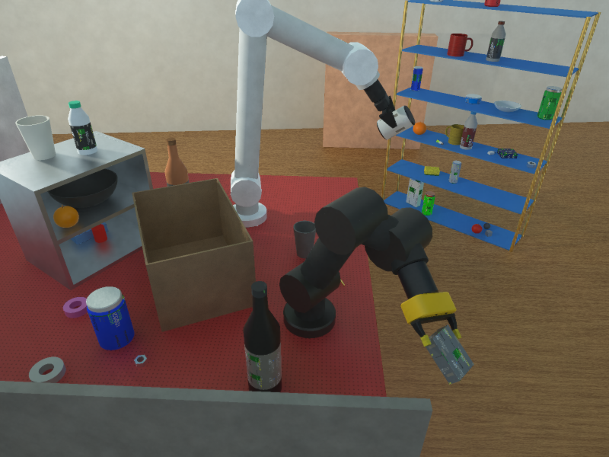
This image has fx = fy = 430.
1. Camera distance of the spot at pixel (x=278, y=368) in m? Leave out the unit.
0.93
2. How much distance separates the camera from the box located at (x=449, y=355) in m? Leave out the unit.
0.84
3. what is distance of the bowl located at (x=85, y=189) to the camera
Report lengths in m. Leave out the unit.
1.40
4. Is the can located at (x=401, y=122) at less than 0.62 m from the camera? Yes or no?
no
5. Looking at this photo, is the spot at pixel (x=148, y=234) or the spot at pixel (x=300, y=311) farther from where the picture was taken?
spot at pixel (x=148, y=234)
6. Estimate the real-world distance between the box located at (x=449, y=355) and the can located at (x=401, y=122). Report lengths in m. Leave out the unit.
0.84
7. closest to cam between the spot at pixel (x=4, y=190) and the spot at pixel (x=152, y=247)?
spot at pixel (x=4, y=190)
